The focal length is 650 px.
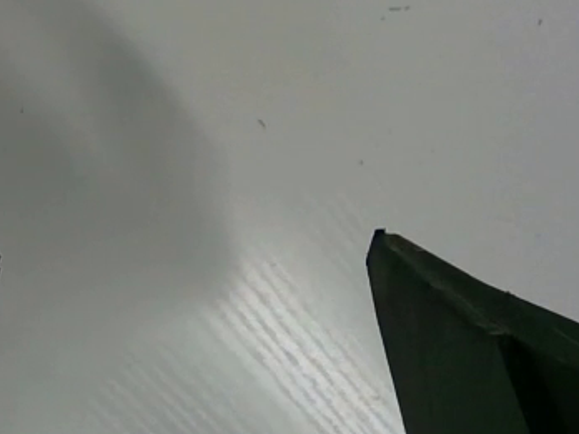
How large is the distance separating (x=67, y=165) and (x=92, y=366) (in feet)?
0.25

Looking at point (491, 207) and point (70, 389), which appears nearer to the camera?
point (70, 389)

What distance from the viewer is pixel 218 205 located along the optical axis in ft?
0.82

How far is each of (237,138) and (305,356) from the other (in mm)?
90

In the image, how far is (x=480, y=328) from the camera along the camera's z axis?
9.6 centimetres

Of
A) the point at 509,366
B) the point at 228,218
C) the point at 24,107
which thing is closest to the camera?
the point at 509,366

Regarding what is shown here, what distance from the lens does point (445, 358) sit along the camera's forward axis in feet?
0.36

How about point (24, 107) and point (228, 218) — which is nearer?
point (24, 107)

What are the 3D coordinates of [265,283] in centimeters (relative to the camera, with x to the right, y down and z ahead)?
(-1.0, 2.6, 25.8)

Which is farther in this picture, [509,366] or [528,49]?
[528,49]

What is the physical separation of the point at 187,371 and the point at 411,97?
14.1 centimetres

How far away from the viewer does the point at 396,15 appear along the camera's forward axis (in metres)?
0.27

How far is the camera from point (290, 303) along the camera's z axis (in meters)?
0.26

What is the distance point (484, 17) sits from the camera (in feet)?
0.90

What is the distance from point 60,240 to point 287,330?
9.4 centimetres

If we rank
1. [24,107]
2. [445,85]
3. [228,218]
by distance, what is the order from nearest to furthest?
1. [24,107]
2. [228,218]
3. [445,85]

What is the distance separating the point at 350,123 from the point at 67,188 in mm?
113

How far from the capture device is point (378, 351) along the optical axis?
0.895ft

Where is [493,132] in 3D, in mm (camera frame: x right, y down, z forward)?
(84, -36, 280)

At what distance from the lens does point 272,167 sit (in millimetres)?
256

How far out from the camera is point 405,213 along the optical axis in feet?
0.89

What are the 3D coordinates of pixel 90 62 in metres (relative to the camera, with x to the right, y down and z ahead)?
(-0.074, -0.058, 0.234)

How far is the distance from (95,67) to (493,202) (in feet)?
0.56
